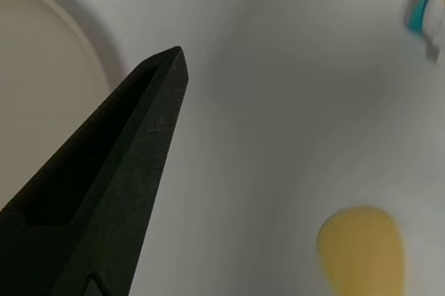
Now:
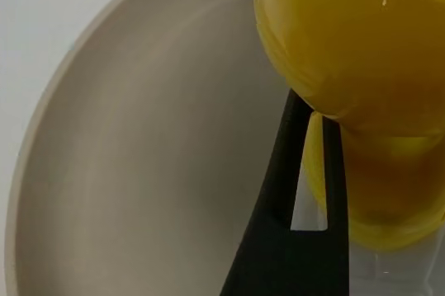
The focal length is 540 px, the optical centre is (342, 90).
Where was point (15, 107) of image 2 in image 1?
out of view
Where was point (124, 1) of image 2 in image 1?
out of view
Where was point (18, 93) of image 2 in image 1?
out of view
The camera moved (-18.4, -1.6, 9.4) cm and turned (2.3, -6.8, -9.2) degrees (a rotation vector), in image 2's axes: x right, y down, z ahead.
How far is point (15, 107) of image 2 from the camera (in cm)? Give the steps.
Same point in image 1: out of view, so can't triangulate
Depth ≈ 22.7 cm
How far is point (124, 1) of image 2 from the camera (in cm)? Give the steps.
Same point in image 1: out of view, so can't triangulate
Depth ≈ 20.8 cm
